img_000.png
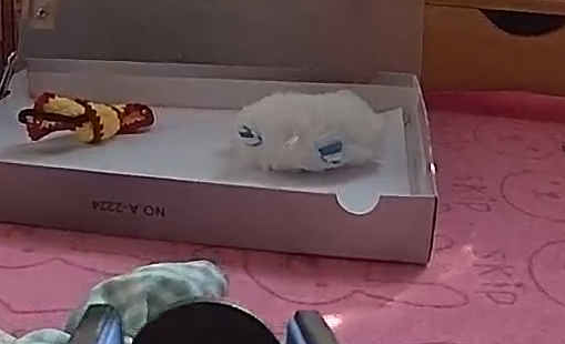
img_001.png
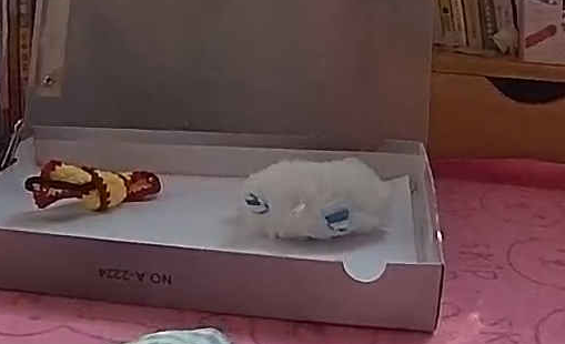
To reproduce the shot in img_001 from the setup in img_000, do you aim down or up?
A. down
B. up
B.
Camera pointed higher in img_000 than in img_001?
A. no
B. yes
A.
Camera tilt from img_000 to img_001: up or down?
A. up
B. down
A.
